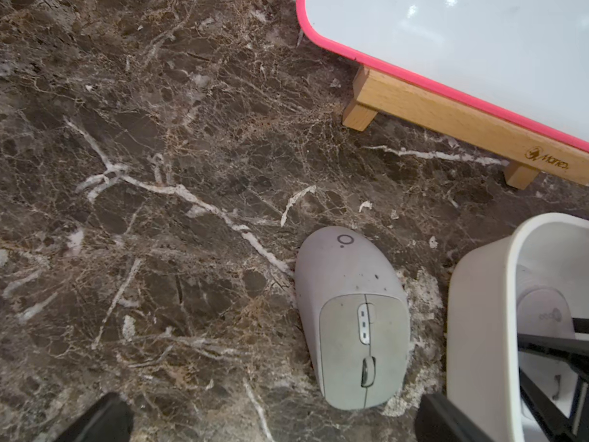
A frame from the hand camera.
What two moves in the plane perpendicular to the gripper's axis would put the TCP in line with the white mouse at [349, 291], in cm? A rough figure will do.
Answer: 5 centimeters to the right, 3 centimeters down.
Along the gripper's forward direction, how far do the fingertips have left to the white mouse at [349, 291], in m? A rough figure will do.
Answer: 0.09 meters.
